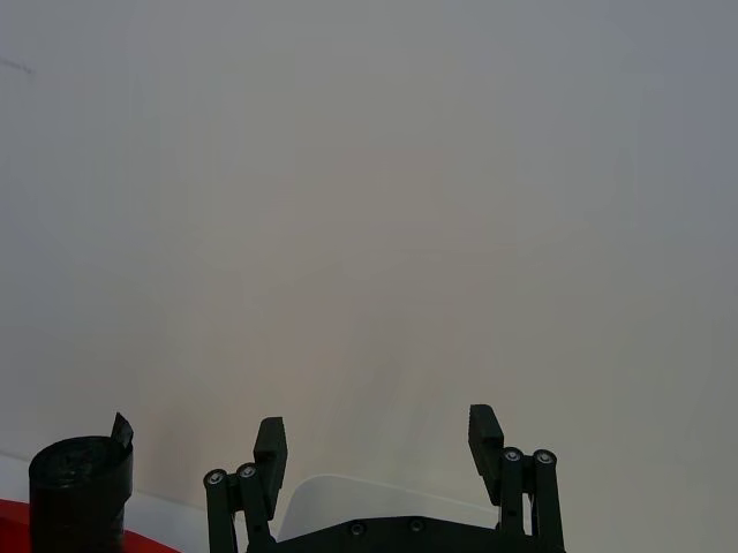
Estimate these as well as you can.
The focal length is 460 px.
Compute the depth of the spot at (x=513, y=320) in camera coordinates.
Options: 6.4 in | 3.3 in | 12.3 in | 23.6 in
12.3 in
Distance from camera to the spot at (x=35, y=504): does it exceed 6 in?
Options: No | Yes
Yes
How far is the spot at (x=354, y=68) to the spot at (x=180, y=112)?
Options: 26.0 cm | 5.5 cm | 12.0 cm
12.0 cm
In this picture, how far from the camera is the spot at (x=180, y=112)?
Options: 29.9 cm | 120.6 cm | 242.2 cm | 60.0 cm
29.9 cm
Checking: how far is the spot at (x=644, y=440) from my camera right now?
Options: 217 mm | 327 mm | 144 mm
327 mm
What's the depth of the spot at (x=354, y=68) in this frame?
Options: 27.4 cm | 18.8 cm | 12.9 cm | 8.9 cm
27.4 cm
